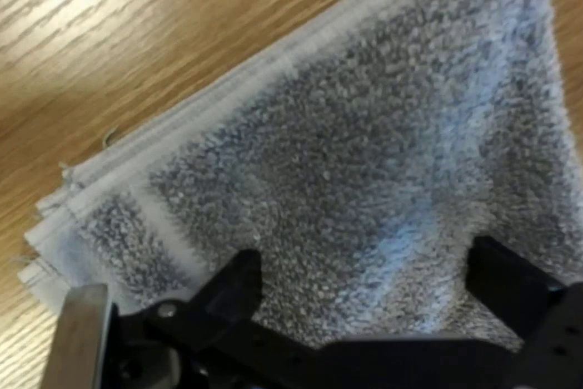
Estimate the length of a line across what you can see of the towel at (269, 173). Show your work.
Real size ~ 18.3 cm
Endpoints: (64, 173), (582, 173)
Size in pixels = 582 - 64 = 518 px
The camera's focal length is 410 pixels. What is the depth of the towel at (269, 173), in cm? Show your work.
Distance = focal length * real size / size in pixels = 410 * 18.3 / 518 = 14.5 cm
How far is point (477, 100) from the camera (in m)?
0.140
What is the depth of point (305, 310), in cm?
15.9
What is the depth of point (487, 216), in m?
0.157
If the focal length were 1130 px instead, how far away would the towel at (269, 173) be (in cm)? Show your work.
Distance = focal length * real size / size in pixels = 1130 * 18.3 / 518 = 39.9 cm
